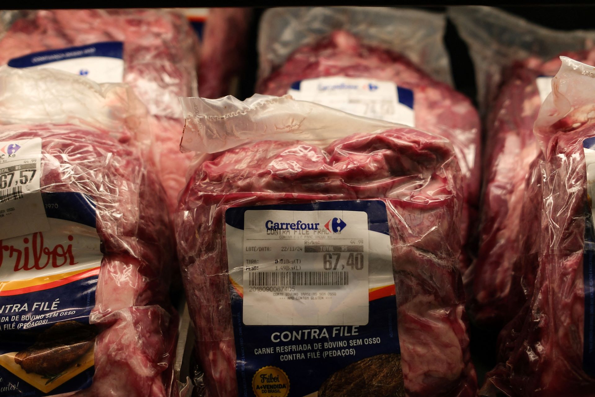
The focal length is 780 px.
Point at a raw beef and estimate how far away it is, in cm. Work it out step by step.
Position in the image: (405, 75)
Edges: (303, 46), (478, 152)
Apparent size = sqrt((478 - 303)^2 + (152 - 46)^2) = 205 px
Physical size ≈ 13.2 cm
Distance = focal length * physical size / apparent size = 780 * 13.2 / 205 = 50.2 cm
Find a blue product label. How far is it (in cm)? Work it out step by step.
Position in the image: (359, 97)
Edges: (292, 85), (412, 106)
Apparent size = sqrt((412 - 292)^2 + (106 - 85)^2) = 122 px
Physical size ≈ 7.6 cm
Distance = focal length * physical size / apparent size = 780 * 7.6 / 122 = 48.6 cm
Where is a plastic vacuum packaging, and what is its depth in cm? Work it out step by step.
Position in the image: (374, 73)
Edges: (265, 12), (479, 136)
Apparent size = sqrt((479 - 265)^2 + (136 - 12)^2) = 247 px
Physical size ≈ 16.6 cm
Distance = focal length * physical size / apparent size = 780 * 16.6 / 247 = 52.4 cm
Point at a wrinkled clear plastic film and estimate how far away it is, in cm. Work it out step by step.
Position in the image: (265, 122)
Edges: (186, 122), (393, 124)
Apparent size = sqrt((393 - 186)^2 + (124 - 122)^2) = 207 px
Physical size ≈ 10.7 cm
Distance = focal length * physical size / apparent size = 780 * 10.7 / 207 = 40.3 cm
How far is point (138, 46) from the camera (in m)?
0.50
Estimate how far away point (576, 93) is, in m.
0.39
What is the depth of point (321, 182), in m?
0.39
